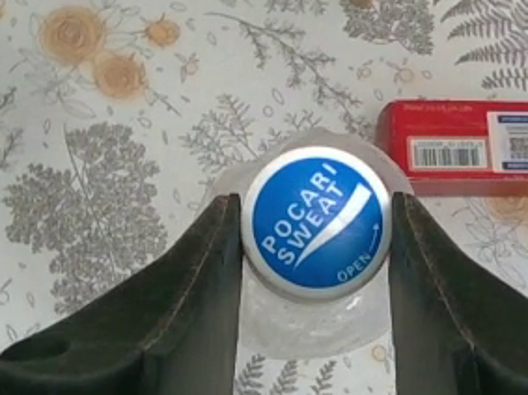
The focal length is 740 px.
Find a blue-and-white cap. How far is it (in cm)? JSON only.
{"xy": [318, 204], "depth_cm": 13.8}
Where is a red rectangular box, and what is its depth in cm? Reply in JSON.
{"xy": [459, 148], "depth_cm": 41.3}
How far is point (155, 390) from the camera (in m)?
0.065
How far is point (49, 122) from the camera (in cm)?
43.4
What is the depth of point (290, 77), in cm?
45.9
